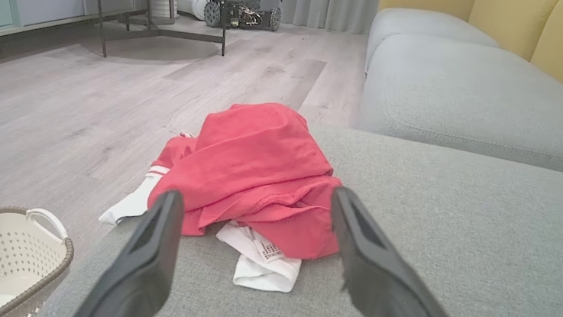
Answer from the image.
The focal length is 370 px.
Operator: Which would the camera see as farther away: point 111,27 or point 356,109?
Robot: point 111,27
Operator: Estimate the distance from the camera to point 21,143. A rough figure will do.
Robot: ~1.1 m
Operator: Say the depth of point 428,18. A rough figure will do.
Robot: ~2.3 m
Operator: Compared to point 122,182, how much farther from the lens is point 466,32? A rough figure will do.
Robot: ~0.9 m
Operator: From point 127,313, how far is point 466,32? A rough figure will do.
Robot: ~2.2 m
Operator: Judge whether point 127,313 lies more than 0.04 m away from the camera. (yes/no)
Robot: yes
Operator: What is the true 3D distance from point 356,109 to point 428,18? A rough figure will do.
Robot: ~0.9 m
